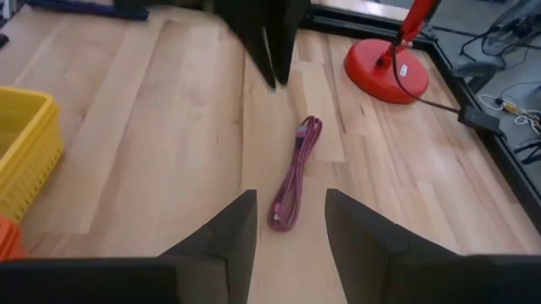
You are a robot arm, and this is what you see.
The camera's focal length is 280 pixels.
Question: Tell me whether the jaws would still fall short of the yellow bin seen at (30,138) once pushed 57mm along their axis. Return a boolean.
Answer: True

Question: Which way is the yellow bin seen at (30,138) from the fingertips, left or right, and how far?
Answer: Left 8.0in.

